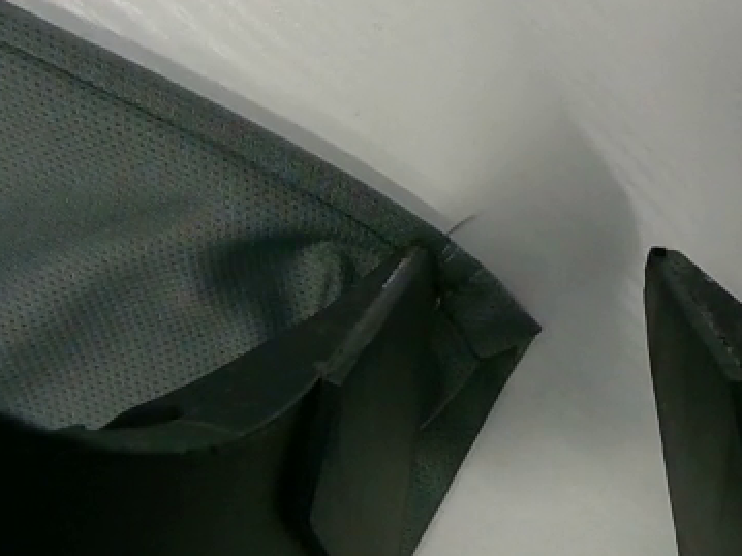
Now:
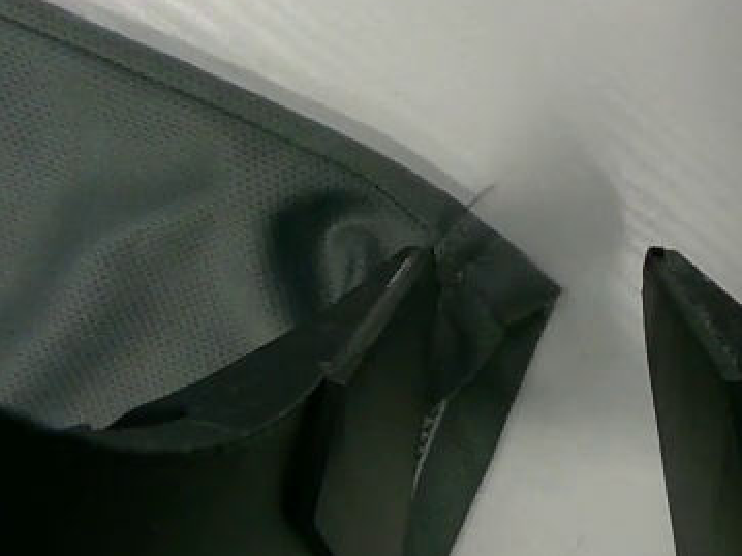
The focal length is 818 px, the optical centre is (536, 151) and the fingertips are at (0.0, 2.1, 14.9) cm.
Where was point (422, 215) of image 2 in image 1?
[400, 243]
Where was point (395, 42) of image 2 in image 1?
[369, 59]
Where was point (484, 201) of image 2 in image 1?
[465, 230]
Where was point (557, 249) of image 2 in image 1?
[538, 282]
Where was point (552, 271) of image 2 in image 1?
[531, 307]
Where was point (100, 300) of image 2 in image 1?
[31, 323]
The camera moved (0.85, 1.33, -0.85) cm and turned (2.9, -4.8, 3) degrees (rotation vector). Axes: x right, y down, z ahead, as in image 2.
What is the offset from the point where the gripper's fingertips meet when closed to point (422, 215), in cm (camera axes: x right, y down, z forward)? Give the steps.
Match in image 1: (400, 243)
Lens distortion: small
With the camera's turn undone = (400, 243) rotated by (-2.9, 4.8, -3) degrees = (475, 289)
Shift in y = 289 - 215 = 74 px
Pixels from centre = 289 - 151 = 138 px
Depth = (focal length × move down - pixels from centre × move ahead) / shift = (818 × 1.33 - 138 × (-0.85)) / 74 = (1087.94 - (-117.3)) / 74 = 1205.24 / 74 = 16.3 cm
Right of the camera = (x - centre x) × depth / focal length = (422 - 536) × 16.3 / 818 = -2.3 cm
Down from the camera = (y - centre y) × depth / focal length = (215 - 151) × 16.3 / 818 = 1.3 cm
Offset = (right, down, depth) - fingertips = (-2.3, 1.3, 16.3) - (0.0, 2.1, 14.9) = (-2.3, -0.8, 1.4) cm
Between the fingers? no
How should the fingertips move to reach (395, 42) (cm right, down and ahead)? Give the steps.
Match in image 1: (369, 59)
Lens distortion: small
With the camera's turn undone = (369, 59) rotated by (-2.9, 4.8, -3) degrees = (436, 109)
Shift in y = 109 - 42 = 67 px
Pixels from centre = 109 - 151 = -42 px
Depth = (focal length × move down - pixels from centre × move ahead) / shift = (818 × 1.33 - (-42) × (-0.85)) / 67 = (1087.94 - 35.7) / 67 = 1052.24 / 67 = 15.7 cm
Right of the camera = (x - centre x) × depth / focal length = (395 - 536) × 15.7 / 818 = -2.7 cm
Down from the camera = (y - centre y) × depth / focal length = (42 - 151) × 15.7 / 818 = -2.1 cm
Offset = (right, down, depth) - fingertips = (-2.7, -2.1, 15.7) - (0.0, 2.1, 14.9) = (-2.7, -4.2, 0.8) cm
Between the fingers? no
